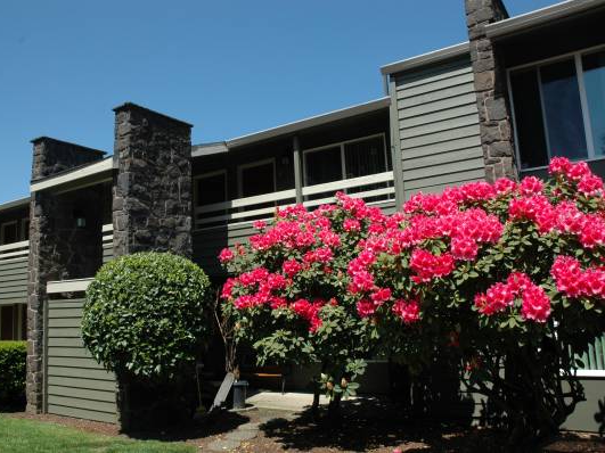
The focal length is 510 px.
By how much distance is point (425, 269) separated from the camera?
14.1ft

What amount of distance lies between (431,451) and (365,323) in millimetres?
1905

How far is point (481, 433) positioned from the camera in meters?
7.04

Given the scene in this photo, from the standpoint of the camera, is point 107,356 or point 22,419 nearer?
point 107,356

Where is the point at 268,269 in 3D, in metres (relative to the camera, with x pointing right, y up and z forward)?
(-0.51, -0.63, 7.56)

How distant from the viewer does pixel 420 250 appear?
4.40m

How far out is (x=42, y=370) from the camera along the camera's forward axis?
1035 cm

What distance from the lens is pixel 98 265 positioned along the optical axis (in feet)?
41.0

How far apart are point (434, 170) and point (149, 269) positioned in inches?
192

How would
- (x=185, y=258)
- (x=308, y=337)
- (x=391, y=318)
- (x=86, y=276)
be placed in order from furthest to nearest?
(x=86, y=276) → (x=185, y=258) → (x=308, y=337) → (x=391, y=318)

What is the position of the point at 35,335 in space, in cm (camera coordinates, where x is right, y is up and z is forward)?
(-554, -226, 1051)

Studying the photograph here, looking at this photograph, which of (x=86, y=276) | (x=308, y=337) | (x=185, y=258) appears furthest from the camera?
(x=86, y=276)

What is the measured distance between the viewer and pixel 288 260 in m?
7.19

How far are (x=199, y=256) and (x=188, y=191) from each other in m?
1.71

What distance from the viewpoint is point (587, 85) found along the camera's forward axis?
306 inches

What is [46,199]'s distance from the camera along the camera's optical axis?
37.0 ft

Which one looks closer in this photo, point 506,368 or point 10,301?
point 506,368

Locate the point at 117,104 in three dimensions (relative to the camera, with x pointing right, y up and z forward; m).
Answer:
(-3.40, 2.26, 9.35)

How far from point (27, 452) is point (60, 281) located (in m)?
4.07

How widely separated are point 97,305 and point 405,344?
5140 mm

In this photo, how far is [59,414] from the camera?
9.91 metres

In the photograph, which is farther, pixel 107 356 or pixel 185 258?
pixel 185 258

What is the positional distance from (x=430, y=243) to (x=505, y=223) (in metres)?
0.85
